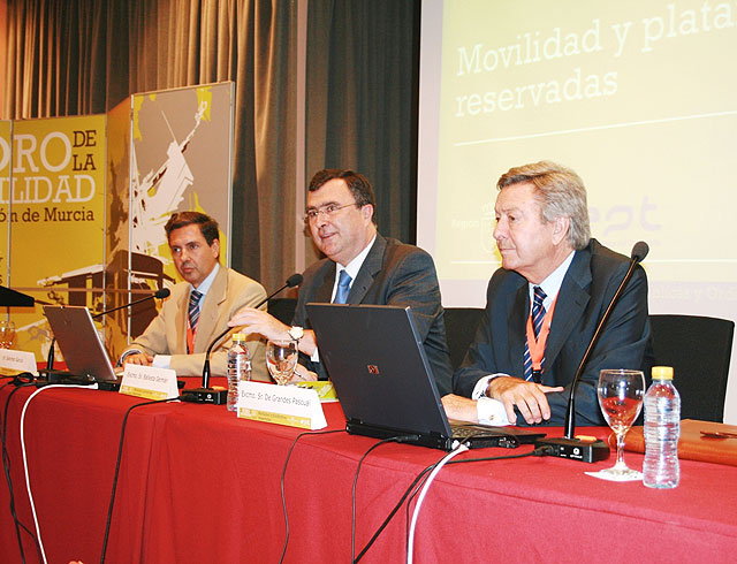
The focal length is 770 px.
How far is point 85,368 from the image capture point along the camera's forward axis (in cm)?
255

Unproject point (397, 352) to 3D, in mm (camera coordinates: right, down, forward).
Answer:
(52, 126, 1374)

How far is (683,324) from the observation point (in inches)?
95.3

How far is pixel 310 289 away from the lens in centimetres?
305

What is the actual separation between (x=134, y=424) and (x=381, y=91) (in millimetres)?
3306

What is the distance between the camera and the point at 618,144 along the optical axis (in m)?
3.17

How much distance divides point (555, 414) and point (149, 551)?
40.3 inches

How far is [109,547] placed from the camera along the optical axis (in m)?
1.92

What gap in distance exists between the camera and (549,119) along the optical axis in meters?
3.39

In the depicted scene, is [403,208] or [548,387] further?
[403,208]

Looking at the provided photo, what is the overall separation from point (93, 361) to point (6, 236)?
133 inches

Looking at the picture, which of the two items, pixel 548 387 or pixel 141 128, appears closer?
pixel 548 387

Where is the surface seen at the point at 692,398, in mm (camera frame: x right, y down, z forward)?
(972, 350, 2314)

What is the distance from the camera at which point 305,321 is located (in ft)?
9.78

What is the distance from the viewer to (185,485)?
1.78 meters

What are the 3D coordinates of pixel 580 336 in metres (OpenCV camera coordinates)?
(0.57, 0.15, 2.08)

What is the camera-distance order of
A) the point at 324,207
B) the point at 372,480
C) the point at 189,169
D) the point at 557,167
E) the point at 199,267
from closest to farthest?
the point at 372,480, the point at 557,167, the point at 324,207, the point at 199,267, the point at 189,169

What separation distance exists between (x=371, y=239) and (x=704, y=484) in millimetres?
1909

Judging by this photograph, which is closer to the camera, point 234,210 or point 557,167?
point 557,167

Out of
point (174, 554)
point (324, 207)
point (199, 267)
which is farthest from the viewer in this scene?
point (199, 267)

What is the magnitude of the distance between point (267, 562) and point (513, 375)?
1007mm

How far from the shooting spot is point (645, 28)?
3.07 m

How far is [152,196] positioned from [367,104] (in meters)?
1.44
